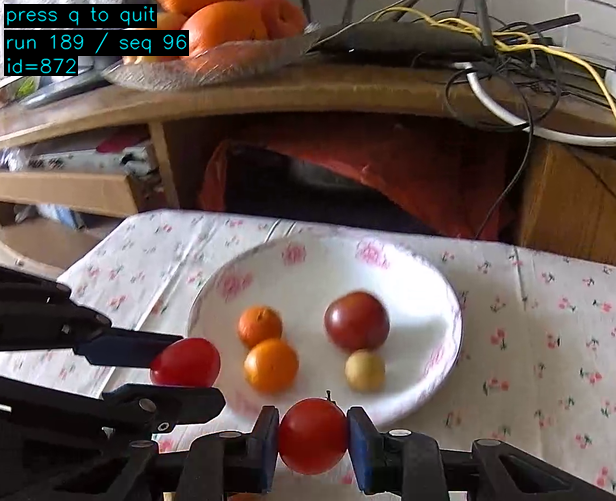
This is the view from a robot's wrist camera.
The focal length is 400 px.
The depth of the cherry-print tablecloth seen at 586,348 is 240 millimetres.
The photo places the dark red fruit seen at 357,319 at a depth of 240 millimetres.
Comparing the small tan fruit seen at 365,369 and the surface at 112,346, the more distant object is the small tan fruit seen at 365,369.
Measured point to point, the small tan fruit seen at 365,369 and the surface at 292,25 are 348 millimetres apart.
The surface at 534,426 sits 201 millimetres from the camera.
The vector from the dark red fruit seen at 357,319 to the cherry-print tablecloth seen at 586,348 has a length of 175 millimetres.
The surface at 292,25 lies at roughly 382 millimetres from the camera.
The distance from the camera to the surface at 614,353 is 231 millimetres.
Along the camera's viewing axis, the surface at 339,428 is 126 millimetres out.
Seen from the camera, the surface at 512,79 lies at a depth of 313 millimetres.
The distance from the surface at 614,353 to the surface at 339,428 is 241 millimetres.
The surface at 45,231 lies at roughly 750 millimetres from the camera.
